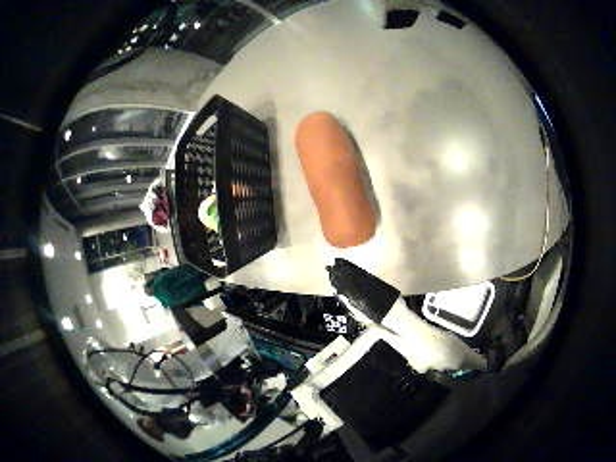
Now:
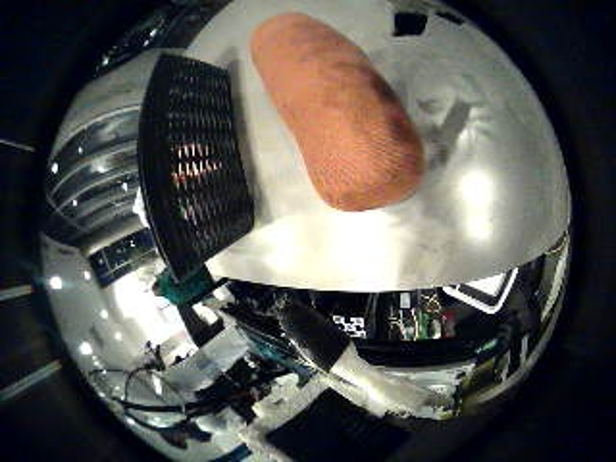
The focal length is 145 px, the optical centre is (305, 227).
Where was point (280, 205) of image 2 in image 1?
[297, 236]
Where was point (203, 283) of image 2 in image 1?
[195, 291]
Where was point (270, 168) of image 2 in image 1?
[294, 212]
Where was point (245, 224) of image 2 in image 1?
[270, 244]
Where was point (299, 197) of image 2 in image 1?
[310, 233]
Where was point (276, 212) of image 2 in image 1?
[293, 240]
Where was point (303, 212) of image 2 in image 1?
[312, 243]
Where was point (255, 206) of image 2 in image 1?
[278, 234]
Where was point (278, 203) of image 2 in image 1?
[295, 234]
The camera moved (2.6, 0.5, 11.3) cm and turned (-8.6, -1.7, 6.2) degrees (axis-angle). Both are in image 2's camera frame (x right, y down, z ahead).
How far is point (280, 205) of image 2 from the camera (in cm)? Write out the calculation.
Same point in image 1: (297, 236)
Lens distortion: small
Without the rotation = (297, 236) rotated by (8.6, 1.7, -6.2) degrees = (301, 215)
Shift in x = 301 − 280 = 21 px
Pixels from centre = 301 − 305 = -4 px
Depth = (focal length × move right − pixels from centre × move ahead) / shift = (145 × 2.6 − (-4) × 11.3) / 21 = (377 − (-45.2)) / 21 = 422.2 / 21 = 20.1 cm
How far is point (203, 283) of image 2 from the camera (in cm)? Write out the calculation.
Same point in image 1: (195, 291)
Lens distortion: too large to triangulate
Depth by eye ≈ 155.4 cm
